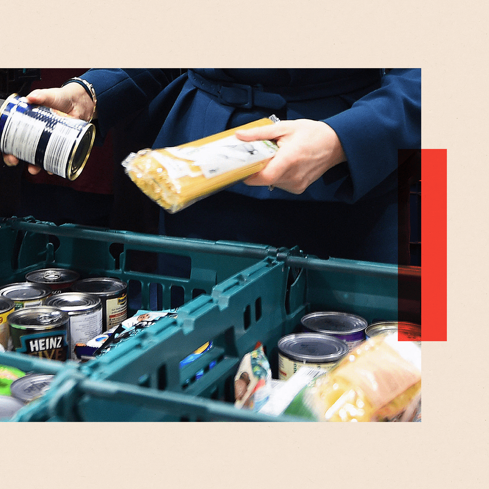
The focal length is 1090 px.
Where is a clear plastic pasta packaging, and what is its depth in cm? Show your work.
Pixel: (198, 167)
Endpoints: (135, 183), (275, 145)
Size in the image = √((275 - 135)² + (183 - 145)²) = 145 px
Real size ≈ 16.2 cm
Distance = focal length · real size / size in the image = 1090 · 16.2 / 145 = 121.8 cm
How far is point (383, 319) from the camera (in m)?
1.347
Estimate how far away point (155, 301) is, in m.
1.551
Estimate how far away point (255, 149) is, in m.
1.251
